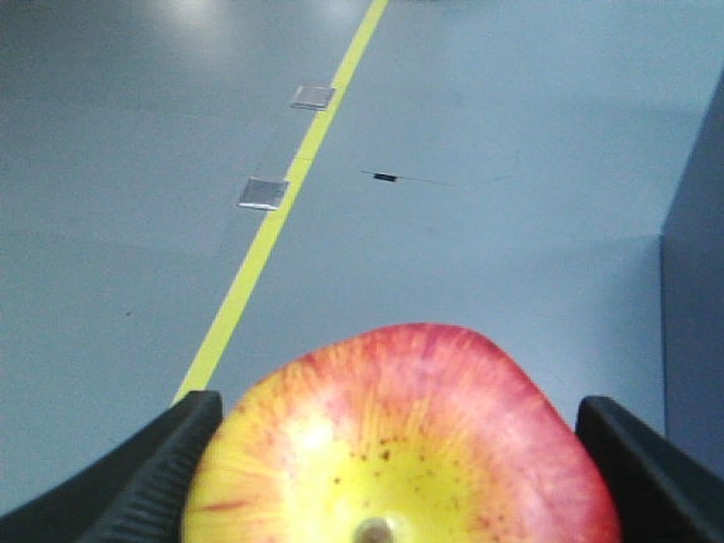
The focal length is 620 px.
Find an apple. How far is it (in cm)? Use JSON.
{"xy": [397, 470], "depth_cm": 10.9}
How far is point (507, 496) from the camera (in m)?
0.105
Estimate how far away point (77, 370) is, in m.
1.405
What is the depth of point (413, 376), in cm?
11.5
